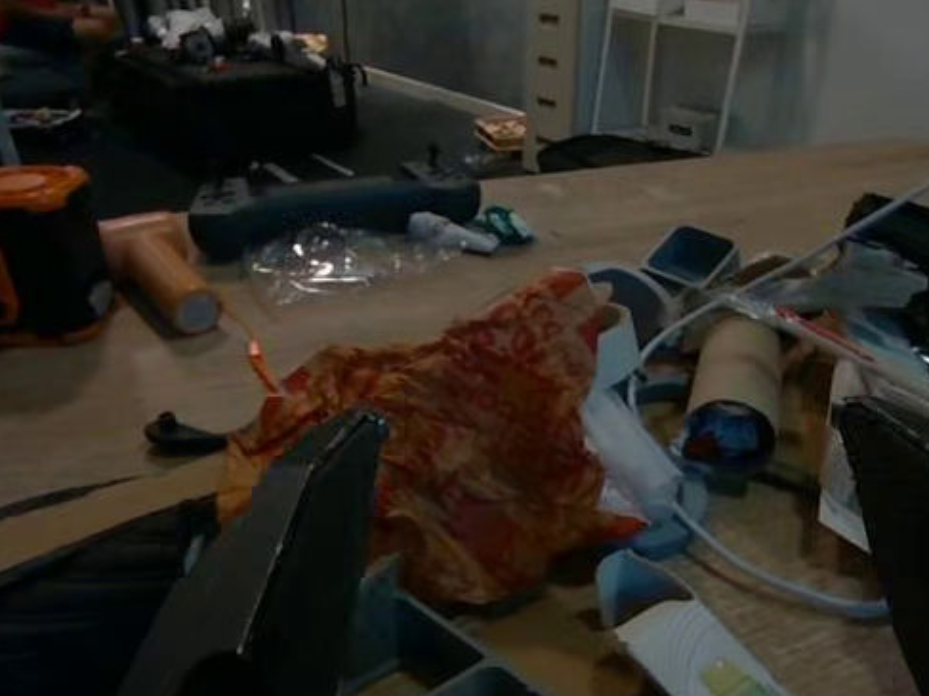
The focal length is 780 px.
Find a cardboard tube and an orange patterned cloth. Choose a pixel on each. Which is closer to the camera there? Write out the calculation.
Cardboard tube: pixel (733, 389), depth ≈ 32.6 cm
Orange patterned cloth: pixel (460, 428), depth ≈ 27.8 cm
Compare the depths: 27.8 < 32.6
Answer: orange patterned cloth
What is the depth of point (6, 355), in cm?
41.7
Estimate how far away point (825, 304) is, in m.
0.383
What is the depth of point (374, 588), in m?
0.242
